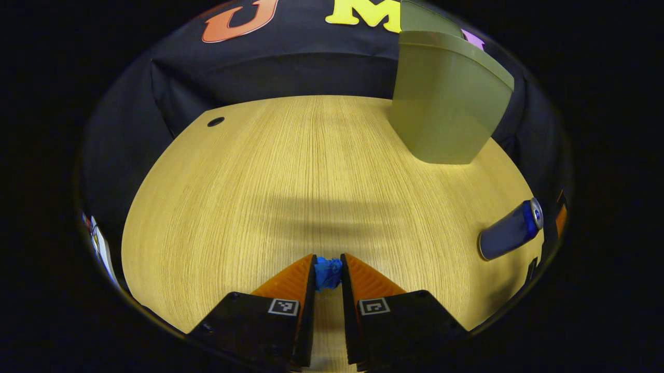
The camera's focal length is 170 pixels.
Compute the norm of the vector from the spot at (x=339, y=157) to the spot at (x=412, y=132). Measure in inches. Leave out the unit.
6.2

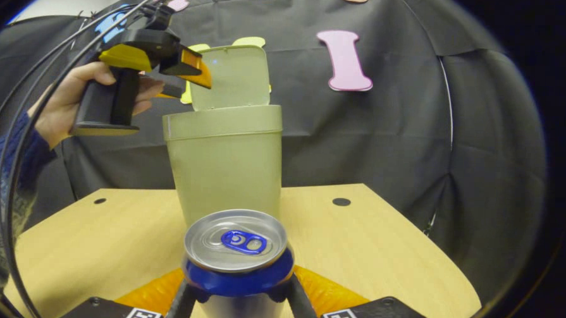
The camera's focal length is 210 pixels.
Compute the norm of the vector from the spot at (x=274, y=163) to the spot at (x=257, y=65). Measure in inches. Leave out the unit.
11.5

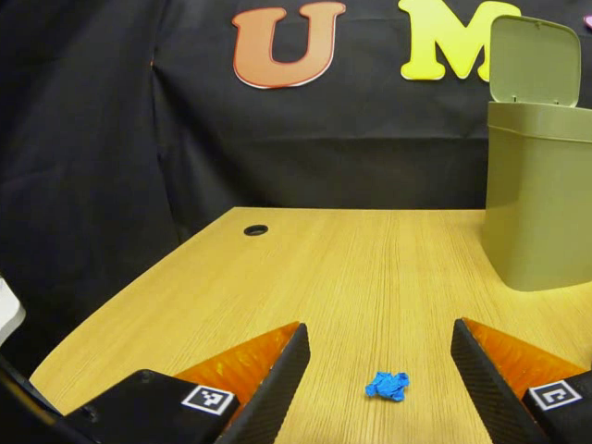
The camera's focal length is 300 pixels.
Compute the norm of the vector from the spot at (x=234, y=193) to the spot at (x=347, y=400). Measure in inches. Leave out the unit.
31.2

